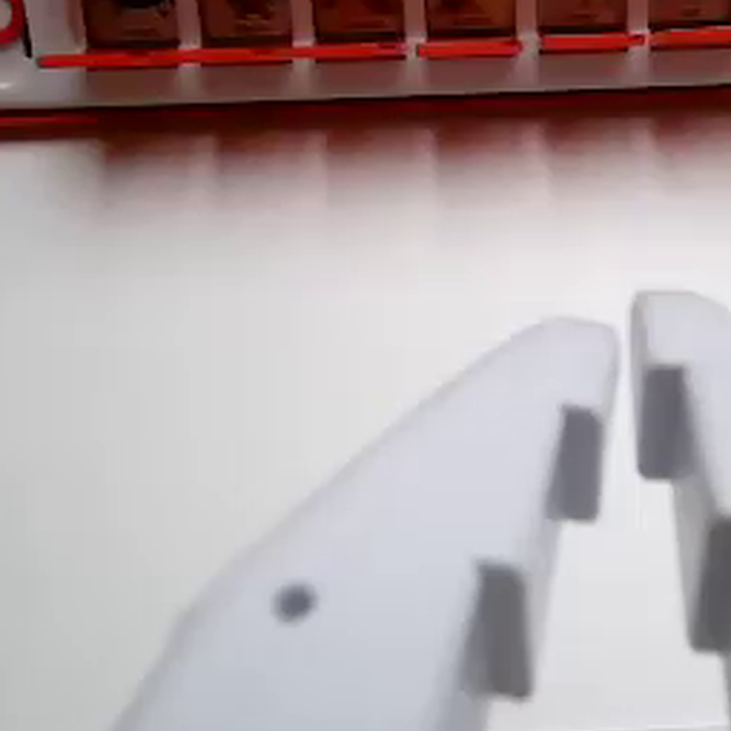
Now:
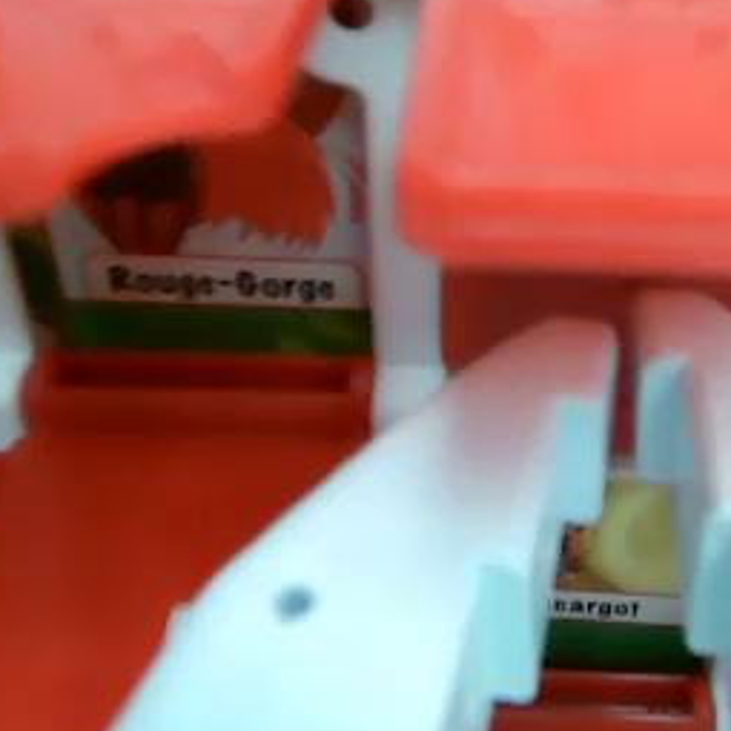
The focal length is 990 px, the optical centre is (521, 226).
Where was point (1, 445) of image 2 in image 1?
out of view
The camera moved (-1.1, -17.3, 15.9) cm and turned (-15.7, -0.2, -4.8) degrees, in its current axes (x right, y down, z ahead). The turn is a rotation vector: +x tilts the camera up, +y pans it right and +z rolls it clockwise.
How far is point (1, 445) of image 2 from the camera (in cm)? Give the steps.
In image 1: out of view, so can't triangulate
Estimated depth ≈ 7.3 cm
